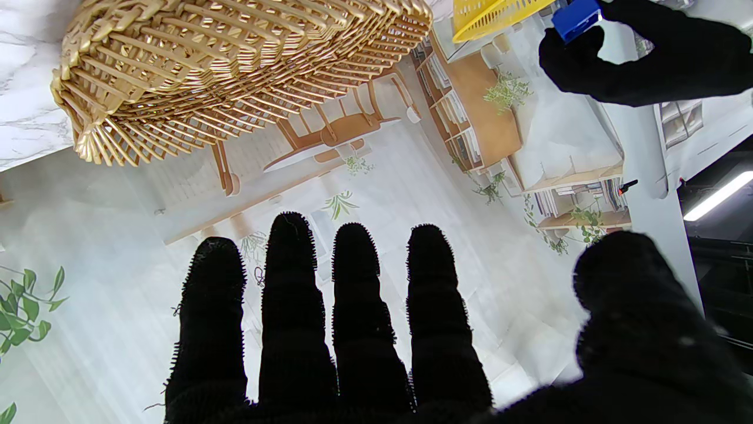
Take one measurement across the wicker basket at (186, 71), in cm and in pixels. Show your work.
Actual size ≈ 28.3 cm
Opposite edges: (52, 83), (362, 83)
Size in the image = 362 - 52 = 310 px
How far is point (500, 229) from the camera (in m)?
0.99
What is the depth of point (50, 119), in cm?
30.0
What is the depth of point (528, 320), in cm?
96.0
